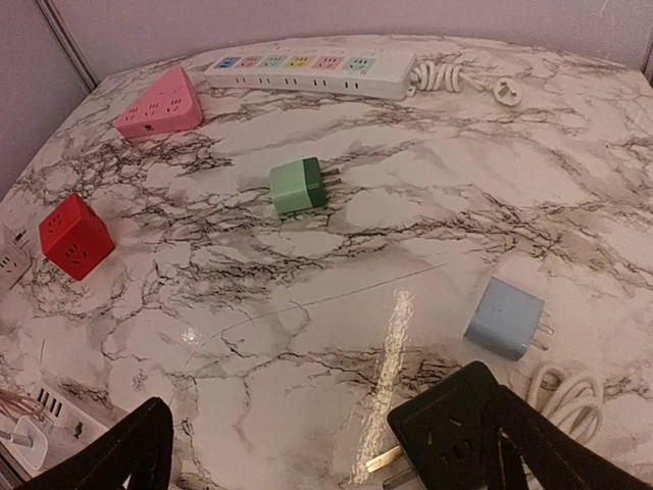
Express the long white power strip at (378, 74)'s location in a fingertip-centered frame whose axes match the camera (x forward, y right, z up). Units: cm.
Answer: (27.2, 6.7, 24.4)
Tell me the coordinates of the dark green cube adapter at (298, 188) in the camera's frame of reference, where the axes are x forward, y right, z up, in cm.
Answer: (29.1, -1.7, 4.6)
